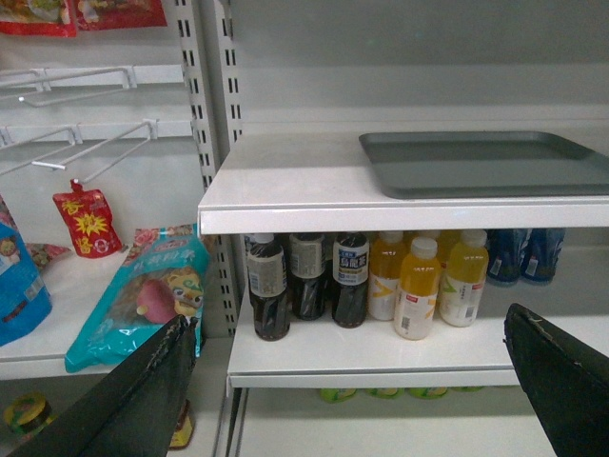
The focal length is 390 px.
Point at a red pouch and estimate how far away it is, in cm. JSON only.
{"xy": [86, 211], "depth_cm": 79.4}
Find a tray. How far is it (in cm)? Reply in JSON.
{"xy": [422, 164], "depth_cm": 59.0}
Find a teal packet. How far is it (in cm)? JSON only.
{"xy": [157, 285], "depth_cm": 66.0}
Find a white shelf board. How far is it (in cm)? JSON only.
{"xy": [320, 354], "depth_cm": 65.9}
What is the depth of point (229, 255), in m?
0.932
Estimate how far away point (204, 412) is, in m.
0.851
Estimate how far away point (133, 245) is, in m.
0.845
